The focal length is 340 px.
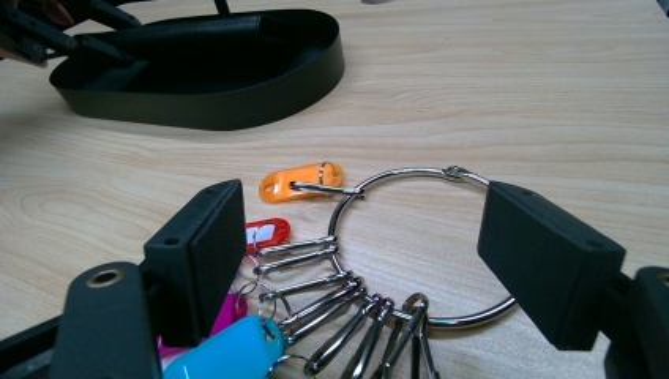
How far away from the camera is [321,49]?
1.053 ft

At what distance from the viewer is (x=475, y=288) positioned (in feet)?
0.44

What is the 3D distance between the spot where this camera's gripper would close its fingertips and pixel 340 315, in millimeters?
48

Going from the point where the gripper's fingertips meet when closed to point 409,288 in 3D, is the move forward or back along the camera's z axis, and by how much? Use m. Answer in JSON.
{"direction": "forward", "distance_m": 0.026}

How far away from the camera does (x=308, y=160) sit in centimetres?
21.0

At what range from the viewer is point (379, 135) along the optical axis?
0.708 ft

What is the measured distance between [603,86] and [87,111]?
0.40m

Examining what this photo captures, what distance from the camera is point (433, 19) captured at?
333mm

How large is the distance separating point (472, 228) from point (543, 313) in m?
0.08

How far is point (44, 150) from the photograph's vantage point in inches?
10.98

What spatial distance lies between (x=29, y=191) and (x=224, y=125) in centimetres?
14.3

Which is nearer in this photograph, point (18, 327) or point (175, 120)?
point (18, 327)

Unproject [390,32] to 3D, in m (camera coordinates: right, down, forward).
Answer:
(0.055, -0.151, 0.330)

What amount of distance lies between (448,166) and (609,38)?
18.6 cm

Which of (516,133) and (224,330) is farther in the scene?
(516,133)

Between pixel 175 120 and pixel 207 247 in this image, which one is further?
pixel 175 120

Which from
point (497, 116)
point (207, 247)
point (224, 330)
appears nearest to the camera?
point (207, 247)

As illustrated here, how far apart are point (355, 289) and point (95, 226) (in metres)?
0.16

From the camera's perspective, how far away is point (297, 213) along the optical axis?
179mm

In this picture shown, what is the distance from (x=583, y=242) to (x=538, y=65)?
0.734 ft

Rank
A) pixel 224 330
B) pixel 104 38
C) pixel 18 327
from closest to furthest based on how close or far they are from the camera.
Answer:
pixel 224 330, pixel 18 327, pixel 104 38

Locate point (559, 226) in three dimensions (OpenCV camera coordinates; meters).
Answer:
(0.048, 0.008, 0.072)

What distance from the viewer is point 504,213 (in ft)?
0.29

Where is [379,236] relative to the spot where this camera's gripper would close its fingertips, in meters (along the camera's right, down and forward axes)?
(0.012, 0.015, 0.047)

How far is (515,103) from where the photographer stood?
0.21 metres

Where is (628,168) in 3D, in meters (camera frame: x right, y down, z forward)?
(0.141, -0.010, 0.163)

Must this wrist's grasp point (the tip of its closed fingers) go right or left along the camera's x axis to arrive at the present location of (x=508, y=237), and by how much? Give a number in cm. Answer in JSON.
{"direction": "right", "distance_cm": 3.5}
